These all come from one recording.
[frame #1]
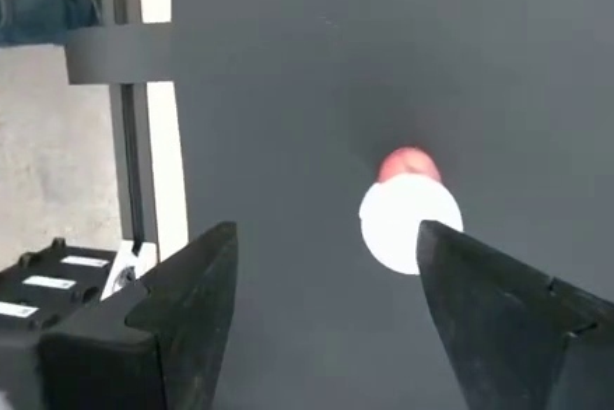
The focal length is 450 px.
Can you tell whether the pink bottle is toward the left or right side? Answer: Right.
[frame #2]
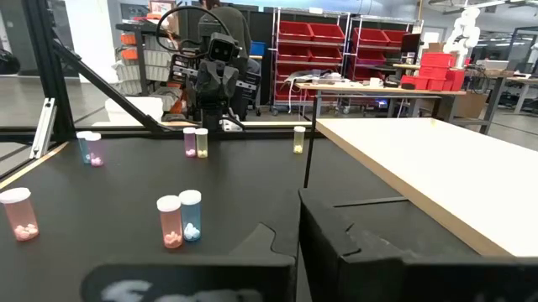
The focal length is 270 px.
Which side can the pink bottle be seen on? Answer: Left.
